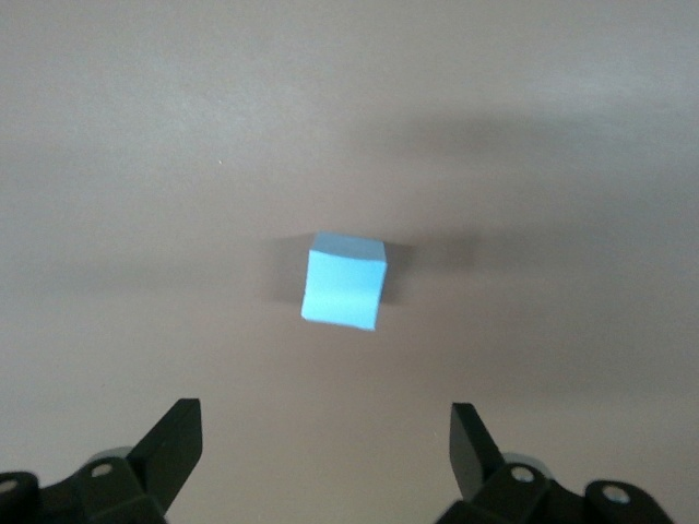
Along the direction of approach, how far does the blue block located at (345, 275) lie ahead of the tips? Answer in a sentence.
Only counting the approach direction, the blue block located at (345, 275) is forward of the fingertip plane by 0.171 metres.
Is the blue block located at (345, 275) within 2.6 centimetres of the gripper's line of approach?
no
